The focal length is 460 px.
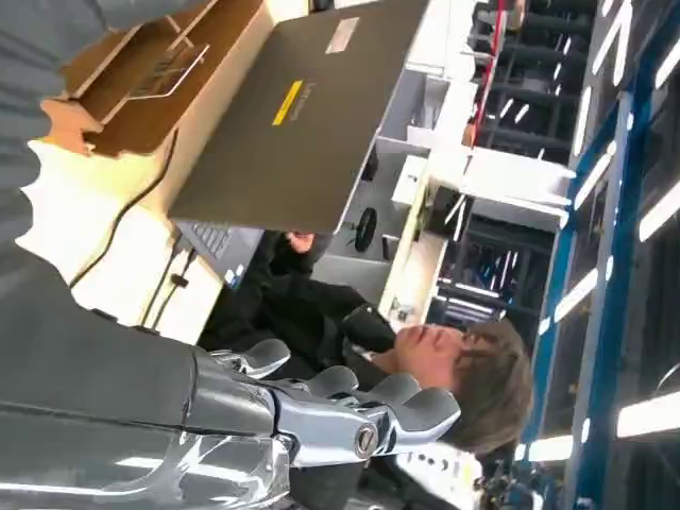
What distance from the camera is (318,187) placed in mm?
475

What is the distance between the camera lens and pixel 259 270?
864 millimetres

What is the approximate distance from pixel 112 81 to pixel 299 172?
0.707 feet

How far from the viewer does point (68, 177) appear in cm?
42.9

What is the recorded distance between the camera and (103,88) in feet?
1.046

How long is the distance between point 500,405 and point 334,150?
47.8cm

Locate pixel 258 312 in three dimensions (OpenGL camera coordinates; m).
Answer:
(-0.152, -0.109, -0.865)

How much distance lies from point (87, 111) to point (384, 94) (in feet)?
0.992

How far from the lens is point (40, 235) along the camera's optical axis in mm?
416

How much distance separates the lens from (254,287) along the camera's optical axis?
85.4 cm

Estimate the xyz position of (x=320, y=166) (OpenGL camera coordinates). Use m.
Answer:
(-0.021, 0.094, -0.490)

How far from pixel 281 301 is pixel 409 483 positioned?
131.3cm

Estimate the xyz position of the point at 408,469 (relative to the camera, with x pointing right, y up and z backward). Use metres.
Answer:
(0.275, -0.857, -1.825)

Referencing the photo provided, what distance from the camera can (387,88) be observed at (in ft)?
1.655

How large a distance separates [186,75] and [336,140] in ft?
0.617

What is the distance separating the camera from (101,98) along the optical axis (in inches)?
12.38

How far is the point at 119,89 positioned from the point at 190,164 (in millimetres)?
285

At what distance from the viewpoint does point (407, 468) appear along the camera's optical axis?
1.826m
